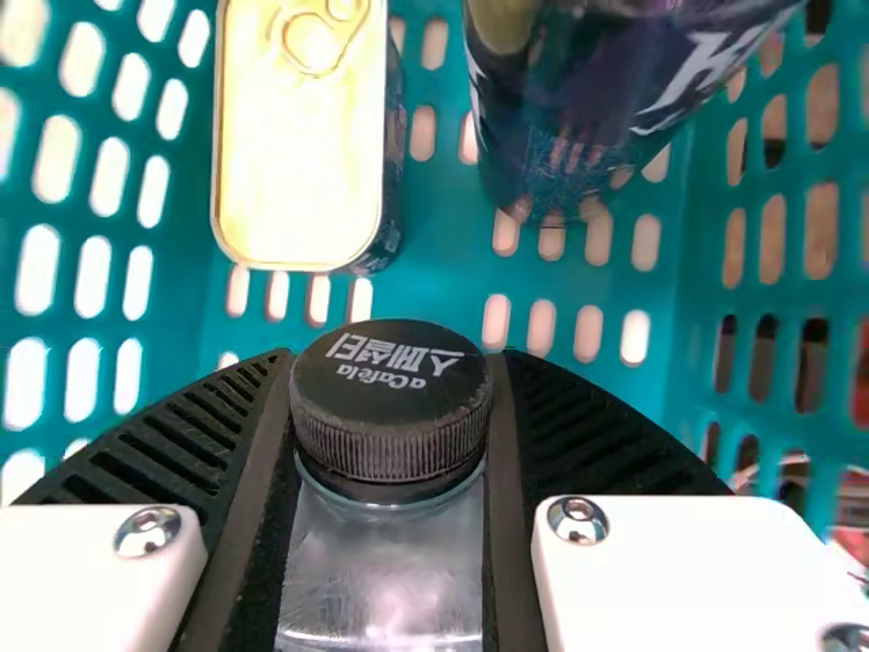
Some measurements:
> For a two-finger grasp, how wide is the black cap? Reply in plain English.
The black cap has a width of 3.6 cm.
> Depth to the black cap, please. Reply in plain English.
The estimated depth of the black cap from the camera is 9.8 cm.
